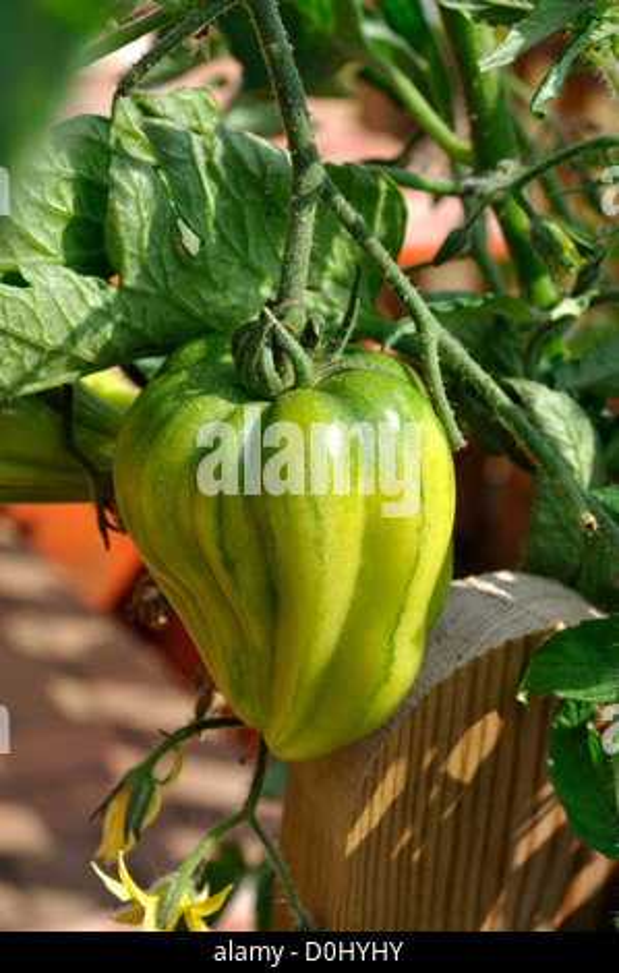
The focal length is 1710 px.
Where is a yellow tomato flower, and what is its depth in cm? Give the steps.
Location: (152, 903)
Edges: (94, 868), (216, 911)
Apparent size = sqrt((216 - 94)^2 + (911 - 868)^2) = 129 px
Physical size ≈ 3.3 cm
Depth = focal length * physical size / apparent size = 1710 * 3.3 / 129 = 43.7 cm
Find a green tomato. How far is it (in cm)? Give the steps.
Location: (292, 537)
Edges: (214, 338), (363, 735)
Apparent size = sqrt((363 - 214)^2 + (735 - 338)^2) = 424 px
Physical size ≈ 9.8 cm
Depth = focal length * physical size / apparent size = 1710 * 9.8 / 424 = 39.5 cm
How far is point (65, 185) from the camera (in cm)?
41.4
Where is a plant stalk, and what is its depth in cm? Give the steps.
Location: (495, 148)
Edges: (458, 11), (539, 307)
Apparent size = sqrt((539 - 458)^2 + (307 - 11)^2) = 307 px
Physical size ≈ 9.2 cm
Depth = focal length * physical size / apparent size = 1710 * 9.2 / 307 = 51.2 cm
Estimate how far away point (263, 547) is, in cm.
38.9
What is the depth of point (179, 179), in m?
0.42
